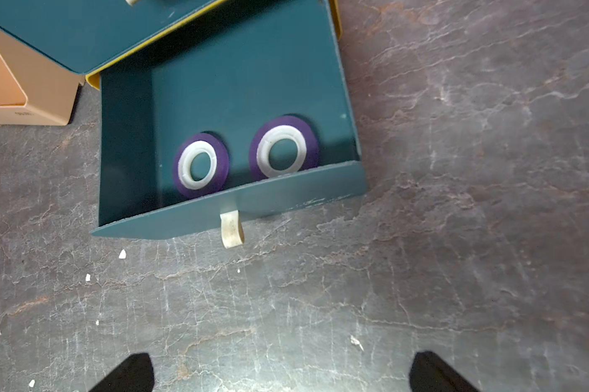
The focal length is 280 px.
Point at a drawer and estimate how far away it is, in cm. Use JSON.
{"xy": [244, 67], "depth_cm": 24.5}
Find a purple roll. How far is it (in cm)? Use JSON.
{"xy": [202, 143], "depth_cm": 24.2}
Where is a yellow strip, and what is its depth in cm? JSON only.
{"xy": [94, 79], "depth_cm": 21.8}
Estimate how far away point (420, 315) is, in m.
0.171
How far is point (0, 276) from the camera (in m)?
0.334
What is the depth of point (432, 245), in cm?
17.5
